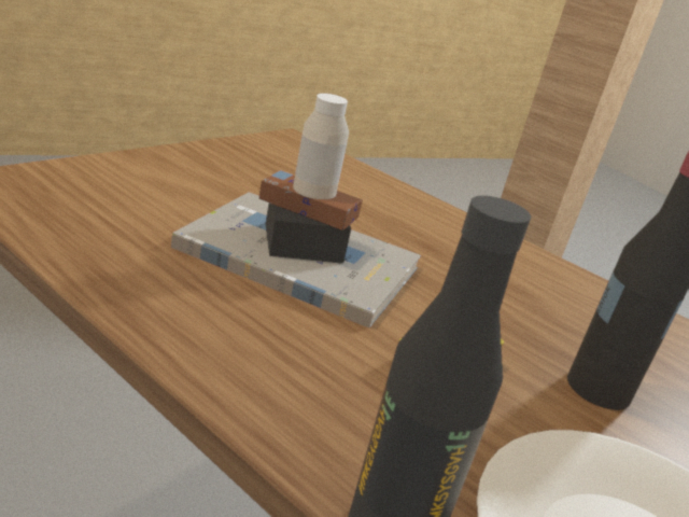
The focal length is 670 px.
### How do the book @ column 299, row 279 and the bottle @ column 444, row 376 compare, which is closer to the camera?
bottle

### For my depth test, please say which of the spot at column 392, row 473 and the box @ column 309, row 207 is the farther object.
box @ column 309, row 207

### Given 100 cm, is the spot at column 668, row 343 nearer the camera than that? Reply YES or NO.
YES

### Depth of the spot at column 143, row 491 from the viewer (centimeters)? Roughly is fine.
149

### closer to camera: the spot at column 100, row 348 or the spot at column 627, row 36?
spot at column 100, row 348

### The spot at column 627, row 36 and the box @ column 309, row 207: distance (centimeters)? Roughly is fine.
135

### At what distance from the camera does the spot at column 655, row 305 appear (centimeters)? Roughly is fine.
55

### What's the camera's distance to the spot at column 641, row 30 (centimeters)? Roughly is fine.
175

